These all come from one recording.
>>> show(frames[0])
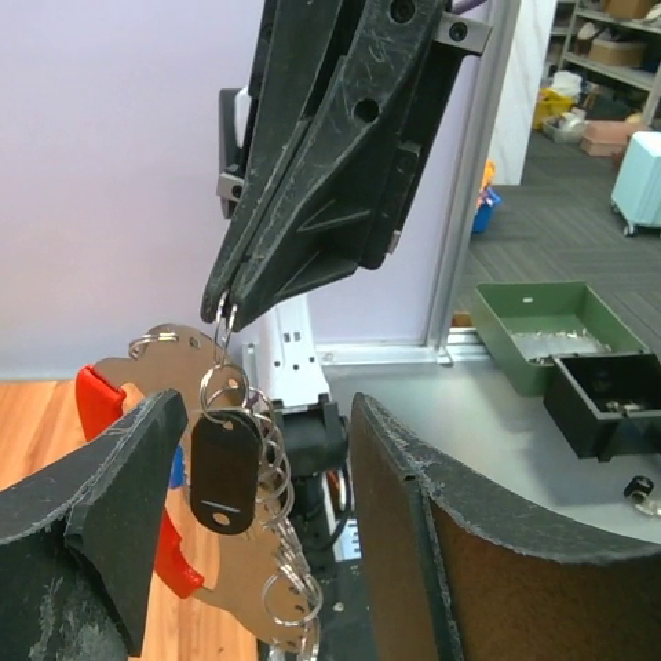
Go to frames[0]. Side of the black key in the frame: left.
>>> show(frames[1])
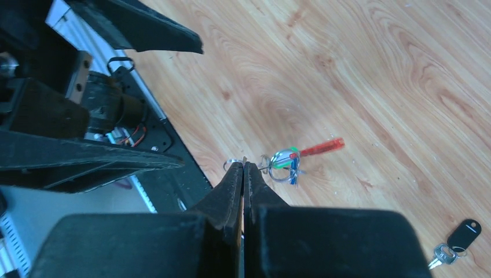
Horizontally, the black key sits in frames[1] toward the right.
